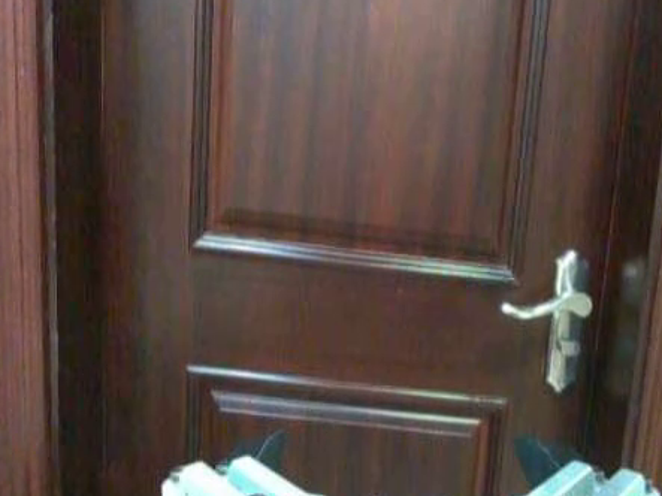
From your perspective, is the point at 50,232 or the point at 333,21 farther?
the point at 333,21

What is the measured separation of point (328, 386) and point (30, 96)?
0.423 metres

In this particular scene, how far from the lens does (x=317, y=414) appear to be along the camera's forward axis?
0.665m

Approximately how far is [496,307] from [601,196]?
0.568 ft

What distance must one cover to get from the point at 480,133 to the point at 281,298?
0.307m

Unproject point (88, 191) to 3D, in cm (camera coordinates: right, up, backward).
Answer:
(-29.7, 5.1, -63.5)

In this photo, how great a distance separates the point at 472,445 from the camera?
649 millimetres

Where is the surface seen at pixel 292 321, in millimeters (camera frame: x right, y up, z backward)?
(-51, -75, -660)

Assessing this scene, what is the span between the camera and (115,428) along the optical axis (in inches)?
27.22

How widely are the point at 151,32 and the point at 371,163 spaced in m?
0.302

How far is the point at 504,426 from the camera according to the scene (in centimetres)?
64.3

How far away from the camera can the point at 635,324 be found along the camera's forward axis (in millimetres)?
539

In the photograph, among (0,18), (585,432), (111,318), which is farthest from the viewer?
(111,318)

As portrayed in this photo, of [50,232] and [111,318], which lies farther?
[111,318]

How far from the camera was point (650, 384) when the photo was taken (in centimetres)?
51.7

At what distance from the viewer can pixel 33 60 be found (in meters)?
0.561

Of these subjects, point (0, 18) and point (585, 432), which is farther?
point (585, 432)

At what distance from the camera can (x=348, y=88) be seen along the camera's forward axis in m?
0.634

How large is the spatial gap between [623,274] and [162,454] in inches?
25.04

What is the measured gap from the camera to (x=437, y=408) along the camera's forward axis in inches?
25.55

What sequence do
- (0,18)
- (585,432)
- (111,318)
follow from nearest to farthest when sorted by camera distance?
1. (0,18)
2. (585,432)
3. (111,318)

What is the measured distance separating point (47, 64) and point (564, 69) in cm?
60.5

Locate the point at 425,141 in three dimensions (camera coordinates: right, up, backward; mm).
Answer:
(122, 104, -629)
